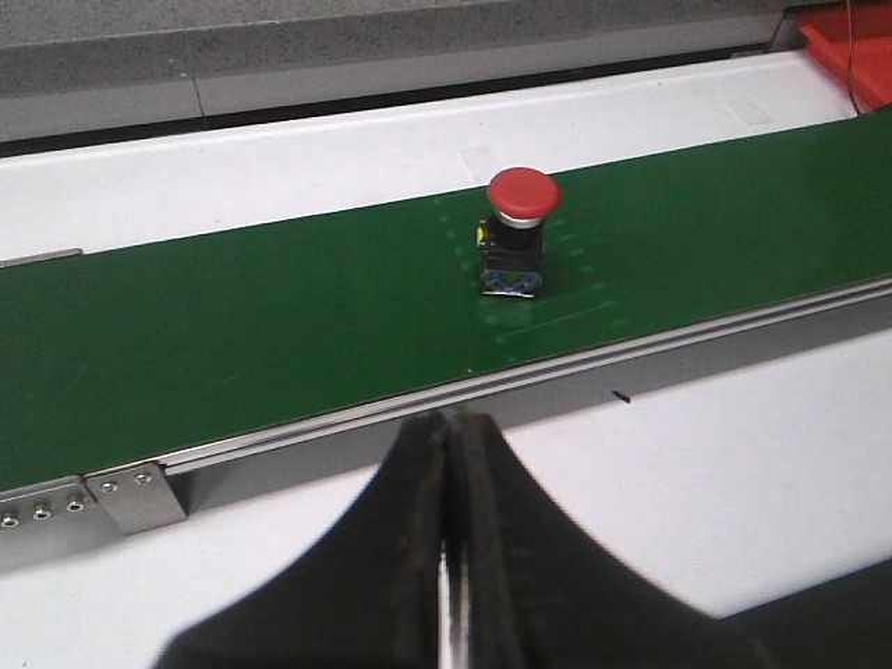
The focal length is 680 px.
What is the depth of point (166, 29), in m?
0.525
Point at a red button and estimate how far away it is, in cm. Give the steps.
Location: (521, 191)
Edge pixels: (488, 193), (559, 193)
Apparent size = 559 - 488 = 71 px
Physical size ≈ 3.8 cm
Distance = focal length × physical size / apparent size = 680 × 3.8 / 71 = 36.4 cm
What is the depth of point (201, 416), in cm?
35.0
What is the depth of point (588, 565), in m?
0.073
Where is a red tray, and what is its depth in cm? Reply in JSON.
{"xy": [825, 24], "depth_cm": 72.0}
